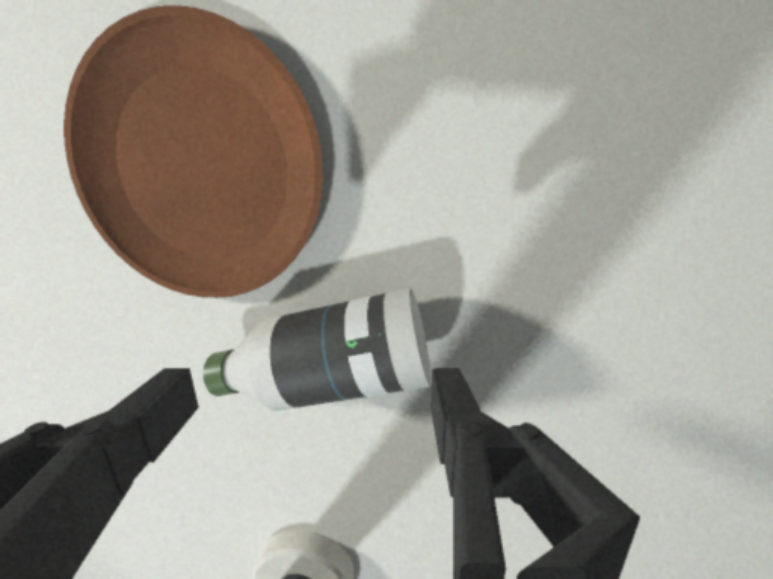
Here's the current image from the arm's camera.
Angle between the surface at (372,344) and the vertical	66°
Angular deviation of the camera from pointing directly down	17°
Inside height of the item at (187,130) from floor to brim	0.4in
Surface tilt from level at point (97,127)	22°
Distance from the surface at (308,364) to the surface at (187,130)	6.6in
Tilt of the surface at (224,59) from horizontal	20°
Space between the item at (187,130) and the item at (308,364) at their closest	0.9in
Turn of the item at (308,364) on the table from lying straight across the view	14°
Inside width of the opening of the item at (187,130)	6.4in
